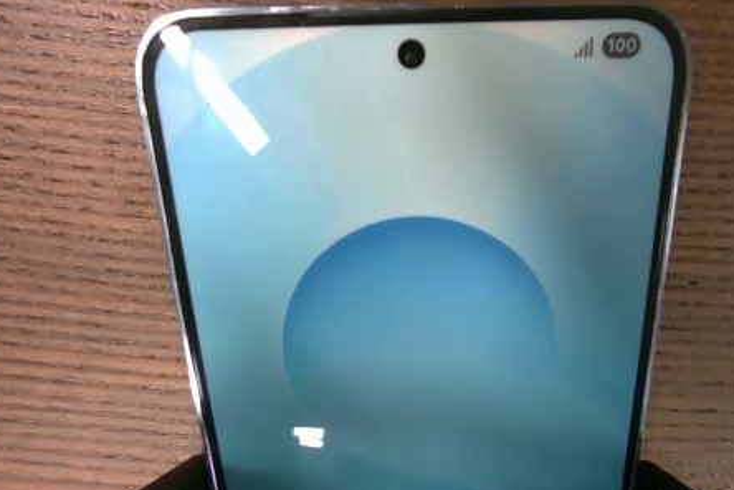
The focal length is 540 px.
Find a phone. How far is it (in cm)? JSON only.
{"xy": [417, 154], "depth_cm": 7.1}
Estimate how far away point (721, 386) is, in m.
0.09
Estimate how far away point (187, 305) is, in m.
0.08
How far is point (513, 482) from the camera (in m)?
0.09
